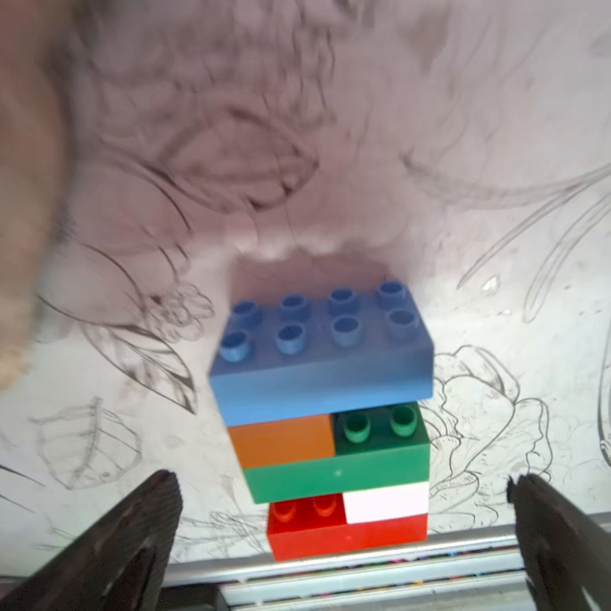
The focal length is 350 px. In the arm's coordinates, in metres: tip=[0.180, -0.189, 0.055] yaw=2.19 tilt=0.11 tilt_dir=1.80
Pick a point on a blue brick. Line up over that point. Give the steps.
Blue brick: at (267, 385)
Spot straight below the gripper: (342, 424)
Error right in the image ≈ -0.022 m
Error up in the image ≈ 0.021 m
Image right, in the arm's axes = (cos(yaw), sin(yaw)) = (cos(2.19), sin(2.19)) = (-0.580, 0.814)
Image up, in the arm's axes = (-sin(yaw), cos(yaw)) = (-0.814, -0.580)
Move = error right × image right + error up × image up = -0.022 × (-0.580, 0.814) + 0.021 × (-0.814, -0.580) = (-0.004, -0.030) m
New position = tip + move = (0.180, -0.189) + (-0.004, -0.030) = (0.176, -0.219) m
Distance to move = √((-0.004)² + (-0.030)²) = 0.030 m
Lined up before the move (within 0.02 m)? 0.030 ≥ 0.02, so no
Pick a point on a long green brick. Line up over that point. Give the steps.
Long green brick: at (389, 460)
Spot straight below the gripper: (342, 424)
Error right in the image ≈ 0.015 m
Error up in the image ≈ -0.013 m
Image right, in the arm's axes = (cos(yaw), sin(yaw)) = (cos(2.19), sin(2.19)) = (-0.580, 0.814)
Image up, in the arm's axes = (-sin(yaw), cos(yaw)) = (-0.814, -0.580)
Move = error right × image right + error up × image up = 0.015 × (-0.580, 0.814) + (-0.013) × (-0.814, -0.580) = (0.002, 0.020) m
New position = tip + move = (0.180, -0.189) + (0.002, 0.020) = (0.182, -0.169) m
Distance to move = √(0.002² + 0.020²) = 0.02010 m
Lined up before the move (within 0.02 m)? 0.02010 ≥ 0.02, so no
